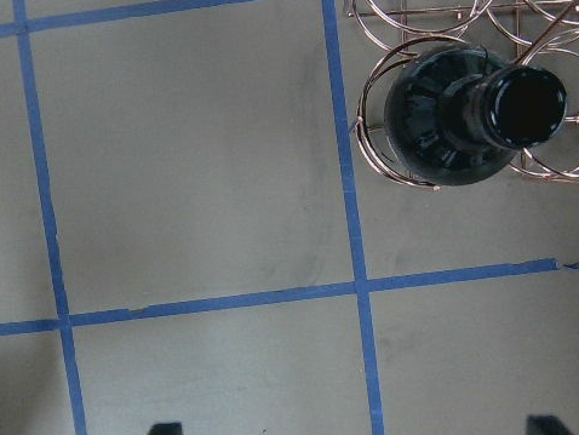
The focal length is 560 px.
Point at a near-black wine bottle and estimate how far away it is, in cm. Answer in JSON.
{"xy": [464, 109], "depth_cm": 21.8}
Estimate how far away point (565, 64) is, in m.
0.427
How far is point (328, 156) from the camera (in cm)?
44.1
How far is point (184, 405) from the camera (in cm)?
46.0
